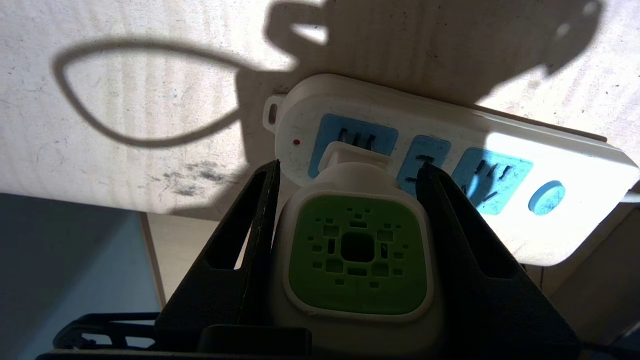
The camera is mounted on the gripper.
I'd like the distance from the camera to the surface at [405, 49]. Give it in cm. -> 15.7 cm.
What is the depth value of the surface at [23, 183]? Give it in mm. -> 218 mm.
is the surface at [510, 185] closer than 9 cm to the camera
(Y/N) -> N.
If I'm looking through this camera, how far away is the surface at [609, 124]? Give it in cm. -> 17.7 cm.
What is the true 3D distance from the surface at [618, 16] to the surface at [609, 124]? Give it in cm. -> 5.9 cm.
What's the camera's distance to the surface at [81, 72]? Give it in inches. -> 6.7 in.
